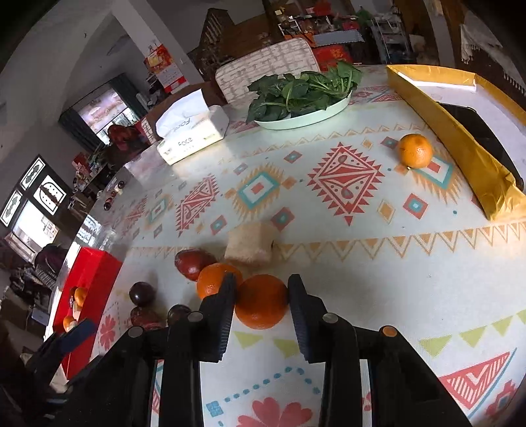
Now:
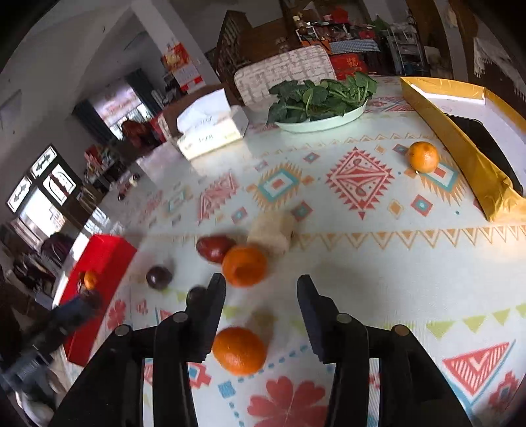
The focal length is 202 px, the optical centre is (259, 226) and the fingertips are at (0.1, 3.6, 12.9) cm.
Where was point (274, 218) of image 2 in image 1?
[253, 229]
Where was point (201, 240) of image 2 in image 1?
[179, 256]
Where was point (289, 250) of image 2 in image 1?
[269, 263]
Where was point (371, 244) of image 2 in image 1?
[360, 254]
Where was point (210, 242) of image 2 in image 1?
[188, 257]
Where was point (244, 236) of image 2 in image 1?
[222, 249]
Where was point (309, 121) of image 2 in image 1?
[290, 117]
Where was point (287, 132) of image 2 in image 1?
[268, 130]
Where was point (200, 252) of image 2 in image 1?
[178, 268]
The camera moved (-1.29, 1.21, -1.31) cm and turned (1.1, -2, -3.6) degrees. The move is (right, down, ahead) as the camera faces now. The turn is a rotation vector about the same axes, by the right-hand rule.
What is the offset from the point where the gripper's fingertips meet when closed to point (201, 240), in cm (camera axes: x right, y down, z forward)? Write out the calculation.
Match in image 1: (179, 256)
Lens distortion: too large to triangulate
Depth ~ 17.8 cm
Right of the camera ~ -5.3 cm
Down from the camera ~ 1.3 cm
Offset = (right, down, depth) - fingertips = (-5.3, 1.3, 17.8) - (0.1, 3.6, 12.9) = (-5.4, -2.3, 4.9) cm
Between the fingers? no
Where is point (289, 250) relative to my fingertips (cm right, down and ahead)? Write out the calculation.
Match in image 1: (269, 263)
Lens distortion: small
Without the rotation = (269, 263) rotated by (-1.1, 2, 3.6) degrees = (274, 268)
Shift in y = 268 - 250 = 18 px
Pixels from centre = 268 - 226 = 42 px
Depth = (focal length * move down - pixels from centre * move ahead) / shift = (202 * 1.21 - 42 * (-1.31)) / 18 = (244.42 - (-55.02)) / 18 = 299.44 / 18 = 16.6 cm
Right of the camera = (x - centre x) * depth / focal length = (289 - 259) * 16.6 / 202 = 2.5 cm
Down from the camera = (y - centre y) * depth / focal length = (250 - 226) * 16.6 / 202 = 2.0 cm
Offset = (right, down, depth) - fingertips = (2.5, 2.0, 16.6) - (0.1, 3.6, 12.9) = (2.4, -1.6, 3.7) cm
Between the fingers? no
